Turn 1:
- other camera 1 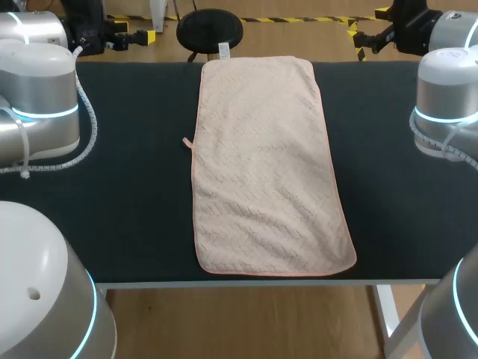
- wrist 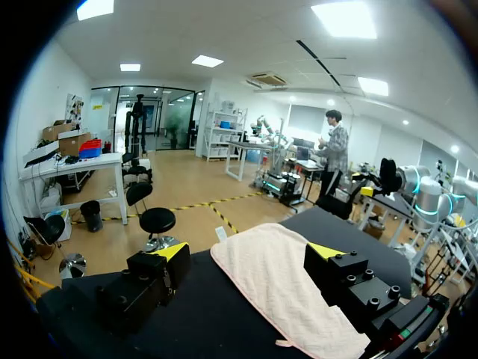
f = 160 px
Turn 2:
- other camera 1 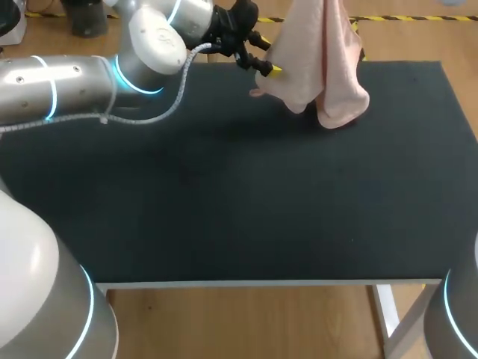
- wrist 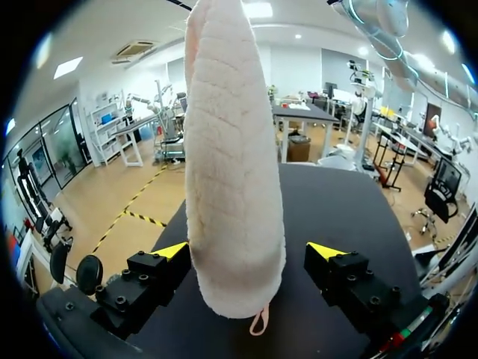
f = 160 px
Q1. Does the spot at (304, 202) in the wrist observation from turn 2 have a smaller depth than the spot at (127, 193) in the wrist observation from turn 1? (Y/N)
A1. Y

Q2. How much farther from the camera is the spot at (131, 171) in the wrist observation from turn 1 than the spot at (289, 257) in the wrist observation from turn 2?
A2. 1.62m

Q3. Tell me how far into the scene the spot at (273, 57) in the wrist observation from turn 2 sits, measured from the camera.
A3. 3.29m

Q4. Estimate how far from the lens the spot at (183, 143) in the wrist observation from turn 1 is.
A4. 4.85m

